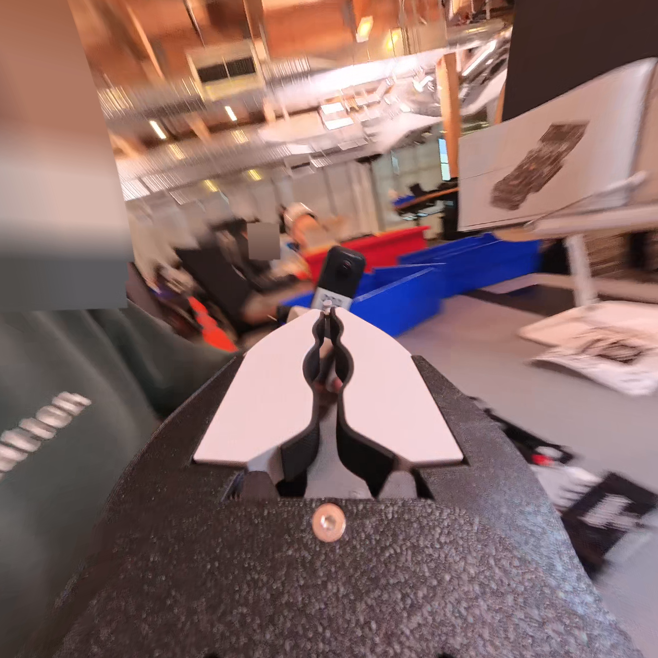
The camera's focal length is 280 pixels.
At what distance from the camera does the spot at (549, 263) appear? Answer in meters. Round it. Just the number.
2.05

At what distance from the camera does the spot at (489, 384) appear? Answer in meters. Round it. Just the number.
0.33

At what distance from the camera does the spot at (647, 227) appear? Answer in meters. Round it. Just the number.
0.27

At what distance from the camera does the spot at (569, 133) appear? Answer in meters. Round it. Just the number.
0.30

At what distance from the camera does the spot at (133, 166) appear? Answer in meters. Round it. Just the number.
4.67

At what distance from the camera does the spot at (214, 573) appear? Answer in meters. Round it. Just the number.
0.04

